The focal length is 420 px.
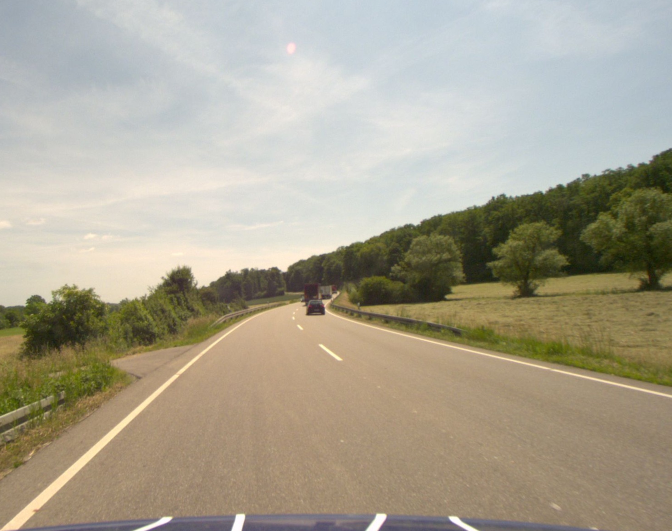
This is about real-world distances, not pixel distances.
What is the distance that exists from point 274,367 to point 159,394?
355cm

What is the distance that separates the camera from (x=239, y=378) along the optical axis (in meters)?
8.63

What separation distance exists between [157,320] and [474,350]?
67.1 ft

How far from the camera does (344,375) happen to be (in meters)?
9.12

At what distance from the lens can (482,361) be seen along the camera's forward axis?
37.0ft

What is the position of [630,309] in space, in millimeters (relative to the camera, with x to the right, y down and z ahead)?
(23860, 4097, 42002)

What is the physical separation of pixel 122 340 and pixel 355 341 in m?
12.2

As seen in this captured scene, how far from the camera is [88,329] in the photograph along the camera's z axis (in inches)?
638

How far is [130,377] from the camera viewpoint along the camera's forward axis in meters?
8.65

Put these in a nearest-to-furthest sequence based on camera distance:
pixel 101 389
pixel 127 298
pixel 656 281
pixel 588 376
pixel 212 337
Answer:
1. pixel 101 389
2. pixel 588 376
3. pixel 212 337
4. pixel 127 298
5. pixel 656 281

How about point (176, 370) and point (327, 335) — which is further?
point (327, 335)

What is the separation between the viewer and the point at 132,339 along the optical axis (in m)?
21.3

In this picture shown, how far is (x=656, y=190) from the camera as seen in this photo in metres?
69.1

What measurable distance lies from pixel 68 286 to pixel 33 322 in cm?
226

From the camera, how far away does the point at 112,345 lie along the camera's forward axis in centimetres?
1804

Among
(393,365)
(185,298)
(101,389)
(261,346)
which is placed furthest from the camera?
(185,298)

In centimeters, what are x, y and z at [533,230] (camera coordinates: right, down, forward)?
(3031, -527, 7810)

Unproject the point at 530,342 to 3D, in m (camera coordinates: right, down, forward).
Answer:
(4.93, 2.13, 12.53)

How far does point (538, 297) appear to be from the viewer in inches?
2728

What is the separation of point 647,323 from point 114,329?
106 feet

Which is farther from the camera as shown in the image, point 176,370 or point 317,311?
point 317,311

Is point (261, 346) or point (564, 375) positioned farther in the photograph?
point (261, 346)

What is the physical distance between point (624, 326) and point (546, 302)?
28668mm
